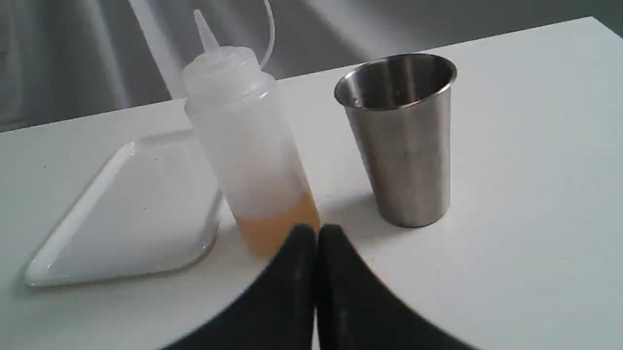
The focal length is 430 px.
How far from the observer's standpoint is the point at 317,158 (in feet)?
1.638

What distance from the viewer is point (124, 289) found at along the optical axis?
0.386 m

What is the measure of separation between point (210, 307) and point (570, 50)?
0.540m

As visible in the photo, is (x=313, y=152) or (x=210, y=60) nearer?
(x=210, y=60)

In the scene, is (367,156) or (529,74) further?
(529,74)

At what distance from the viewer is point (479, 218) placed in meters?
0.368

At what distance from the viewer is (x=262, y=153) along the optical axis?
0.326m

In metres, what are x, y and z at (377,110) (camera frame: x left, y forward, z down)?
(-0.044, 0.294, -0.037)

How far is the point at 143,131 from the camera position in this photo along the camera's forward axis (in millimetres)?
662

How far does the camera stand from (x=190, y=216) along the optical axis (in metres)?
0.457

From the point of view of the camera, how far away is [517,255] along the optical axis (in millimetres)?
328

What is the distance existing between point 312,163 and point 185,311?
21.2 cm

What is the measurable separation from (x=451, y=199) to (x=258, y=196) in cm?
17.7

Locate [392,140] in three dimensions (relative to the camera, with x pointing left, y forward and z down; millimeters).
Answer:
(-57, 309, -17)

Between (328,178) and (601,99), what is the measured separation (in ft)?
0.995

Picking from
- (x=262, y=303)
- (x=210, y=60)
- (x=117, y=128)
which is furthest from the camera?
(x=117, y=128)

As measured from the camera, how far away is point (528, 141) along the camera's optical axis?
44.0cm
